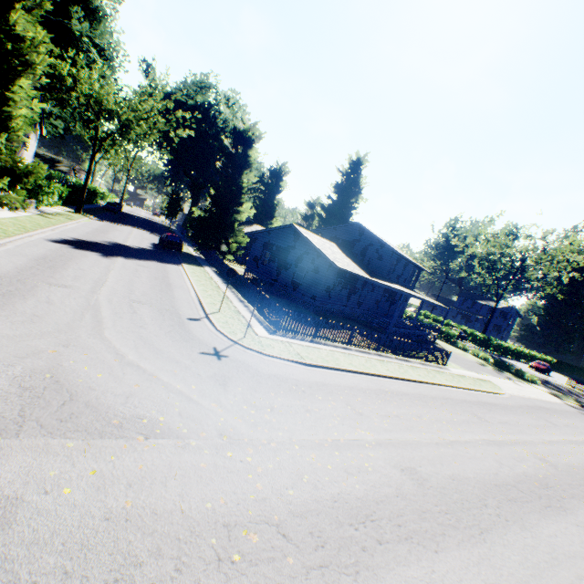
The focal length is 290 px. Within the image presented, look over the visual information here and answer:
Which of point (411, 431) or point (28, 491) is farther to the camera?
point (411, 431)

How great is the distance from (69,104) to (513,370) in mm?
55724

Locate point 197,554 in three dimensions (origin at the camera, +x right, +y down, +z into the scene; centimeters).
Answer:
(-124, 346, 385)

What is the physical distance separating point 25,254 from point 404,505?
17.1 m

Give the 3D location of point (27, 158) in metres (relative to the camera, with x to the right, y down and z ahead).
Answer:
(-27.37, -13.85, 30.25)

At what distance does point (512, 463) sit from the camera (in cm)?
1002

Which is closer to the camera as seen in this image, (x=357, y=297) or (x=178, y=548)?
(x=178, y=548)

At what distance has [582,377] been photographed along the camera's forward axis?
70812 mm

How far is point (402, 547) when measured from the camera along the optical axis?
511 centimetres

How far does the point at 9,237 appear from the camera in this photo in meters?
14.3

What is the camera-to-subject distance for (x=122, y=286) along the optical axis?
13617mm

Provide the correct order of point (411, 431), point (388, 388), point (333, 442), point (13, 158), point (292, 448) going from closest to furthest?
point (292, 448) → point (333, 442) → point (411, 431) → point (388, 388) → point (13, 158)

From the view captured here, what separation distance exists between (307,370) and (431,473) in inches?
206

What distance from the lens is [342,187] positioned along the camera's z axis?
2080 inches

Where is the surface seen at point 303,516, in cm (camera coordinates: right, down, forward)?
(19, 383, 497)

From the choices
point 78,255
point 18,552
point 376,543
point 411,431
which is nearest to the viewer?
point 18,552

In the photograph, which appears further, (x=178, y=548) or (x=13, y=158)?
(x=13, y=158)

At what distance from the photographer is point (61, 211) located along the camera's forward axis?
2980 cm

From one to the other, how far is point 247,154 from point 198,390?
94.6 feet

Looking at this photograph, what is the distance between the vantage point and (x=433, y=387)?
1585 cm

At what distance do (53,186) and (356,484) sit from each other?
37.9 m

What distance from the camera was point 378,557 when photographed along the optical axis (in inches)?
187

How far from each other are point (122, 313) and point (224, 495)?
8.00m
